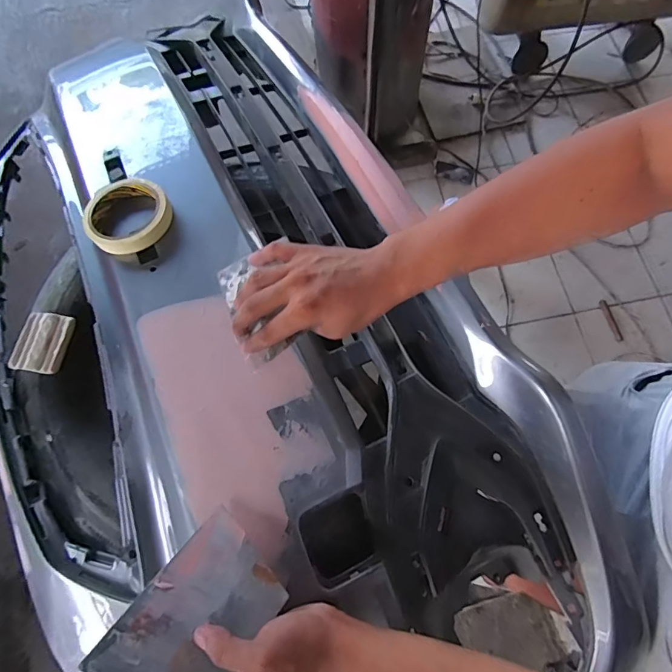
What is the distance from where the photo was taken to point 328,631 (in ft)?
1.187

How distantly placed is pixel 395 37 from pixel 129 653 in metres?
1.499

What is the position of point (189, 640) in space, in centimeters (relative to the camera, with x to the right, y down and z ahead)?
(-11.5, 24.1, 36.2)

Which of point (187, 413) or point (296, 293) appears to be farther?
point (187, 413)

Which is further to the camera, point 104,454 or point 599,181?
point 104,454

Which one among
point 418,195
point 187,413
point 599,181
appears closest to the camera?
point 599,181

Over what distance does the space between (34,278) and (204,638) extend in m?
1.656

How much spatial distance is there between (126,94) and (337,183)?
13.66 inches

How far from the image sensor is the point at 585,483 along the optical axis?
0.432 meters

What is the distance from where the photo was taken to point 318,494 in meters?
0.430

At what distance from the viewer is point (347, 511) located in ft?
1.545

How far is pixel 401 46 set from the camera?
4.334 ft

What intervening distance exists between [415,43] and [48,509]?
4.971 feet

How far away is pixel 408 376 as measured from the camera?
0.475m

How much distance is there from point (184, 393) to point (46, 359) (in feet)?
0.663

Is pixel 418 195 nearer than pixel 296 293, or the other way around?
pixel 296 293

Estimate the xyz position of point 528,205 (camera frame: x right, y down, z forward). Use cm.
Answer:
(15.3, -10.3, 34.2)

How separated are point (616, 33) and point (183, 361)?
229.8 centimetres

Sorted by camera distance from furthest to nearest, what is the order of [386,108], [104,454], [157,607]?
[386,108], [104,454], [157,607]

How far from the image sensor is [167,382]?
0.463 m

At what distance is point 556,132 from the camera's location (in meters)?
1.698

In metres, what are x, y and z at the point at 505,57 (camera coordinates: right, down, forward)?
(0.722, -1.181, 1.815)

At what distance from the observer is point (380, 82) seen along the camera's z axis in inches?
54.32
